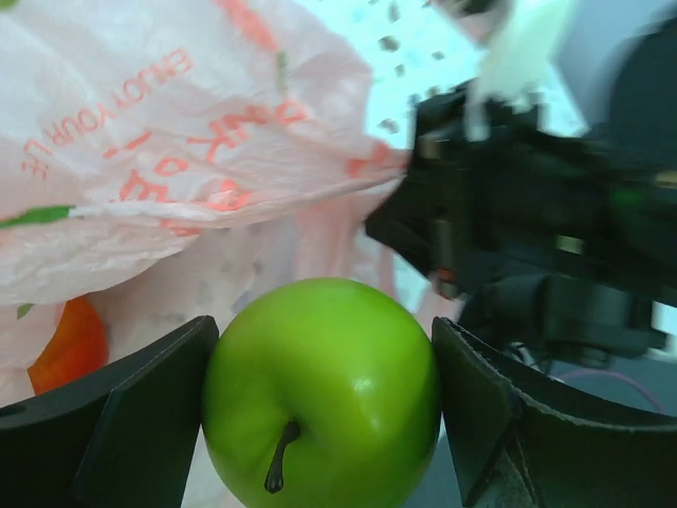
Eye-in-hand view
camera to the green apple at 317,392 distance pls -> 9.8 cm
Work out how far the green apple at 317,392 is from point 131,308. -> 22.9 cm
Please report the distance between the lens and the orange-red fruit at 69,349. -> 22.4 cm
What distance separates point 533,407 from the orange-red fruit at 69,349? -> 24.1 cm
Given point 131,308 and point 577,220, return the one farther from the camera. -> point 131,308
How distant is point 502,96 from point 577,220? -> 5.3 cm
